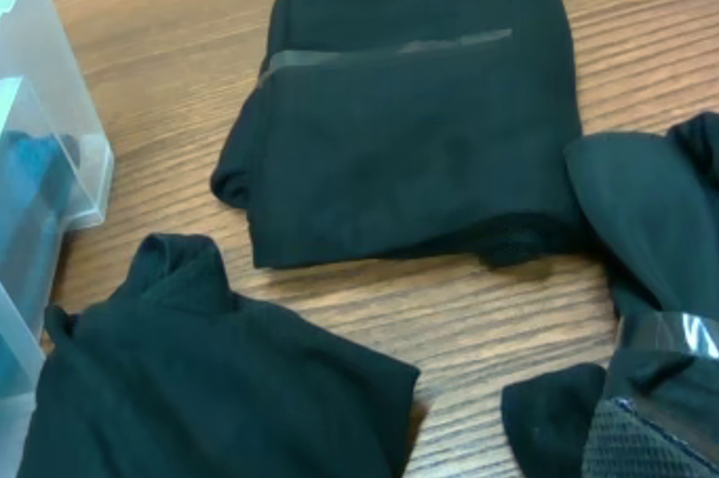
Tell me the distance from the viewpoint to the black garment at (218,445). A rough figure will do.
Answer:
~20 cm
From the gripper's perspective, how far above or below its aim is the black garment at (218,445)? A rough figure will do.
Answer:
Down: 9 cm
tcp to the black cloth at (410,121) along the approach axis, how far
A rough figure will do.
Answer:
~21 cm
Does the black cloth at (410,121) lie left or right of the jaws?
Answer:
Right
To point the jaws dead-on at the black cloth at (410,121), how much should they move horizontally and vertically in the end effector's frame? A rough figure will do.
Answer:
Right: 6 cm / down: 3 cm
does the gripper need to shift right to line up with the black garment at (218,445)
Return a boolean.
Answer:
False
